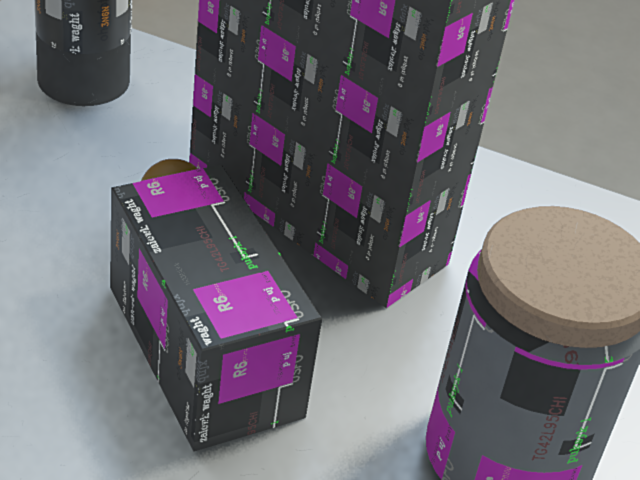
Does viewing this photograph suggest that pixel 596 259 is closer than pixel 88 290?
Yes

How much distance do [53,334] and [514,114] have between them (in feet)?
6.336

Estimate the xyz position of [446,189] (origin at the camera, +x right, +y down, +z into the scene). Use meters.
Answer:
(0.068, -0.027, 0.699)

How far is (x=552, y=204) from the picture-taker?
31.94 inches

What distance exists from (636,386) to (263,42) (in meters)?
0.273

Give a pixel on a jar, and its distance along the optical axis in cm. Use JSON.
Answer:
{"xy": [539, 350], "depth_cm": 54.9}

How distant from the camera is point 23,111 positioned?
820 millimetres

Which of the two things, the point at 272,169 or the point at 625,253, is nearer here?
the point at 625,253

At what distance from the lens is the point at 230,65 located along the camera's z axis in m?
0.726

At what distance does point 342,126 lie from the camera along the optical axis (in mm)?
683

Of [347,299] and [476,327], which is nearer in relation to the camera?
[476,327]

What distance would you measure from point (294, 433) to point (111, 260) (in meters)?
0.138

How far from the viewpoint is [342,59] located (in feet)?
2.167

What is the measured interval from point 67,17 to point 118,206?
18.1cm

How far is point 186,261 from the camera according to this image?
628 mm

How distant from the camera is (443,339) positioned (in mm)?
712

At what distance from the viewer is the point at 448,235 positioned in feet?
2.407

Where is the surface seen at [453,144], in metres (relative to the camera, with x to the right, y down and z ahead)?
(0.069, -0.050, 0.676)
